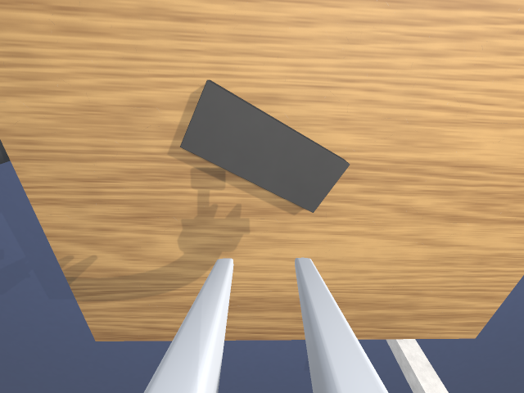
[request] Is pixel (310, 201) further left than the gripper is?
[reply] No
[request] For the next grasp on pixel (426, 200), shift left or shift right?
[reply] right
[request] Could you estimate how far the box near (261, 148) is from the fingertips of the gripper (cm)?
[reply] 20
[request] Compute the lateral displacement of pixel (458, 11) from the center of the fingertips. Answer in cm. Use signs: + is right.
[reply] 21
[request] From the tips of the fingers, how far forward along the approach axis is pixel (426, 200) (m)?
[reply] 0.23
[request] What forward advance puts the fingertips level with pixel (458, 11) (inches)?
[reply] 9
